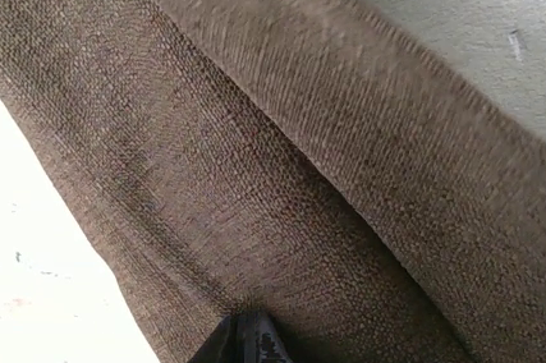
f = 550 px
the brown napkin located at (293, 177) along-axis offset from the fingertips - 0.4 in
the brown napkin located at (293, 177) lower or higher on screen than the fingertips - higher
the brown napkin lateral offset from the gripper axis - 0.4 in to the right
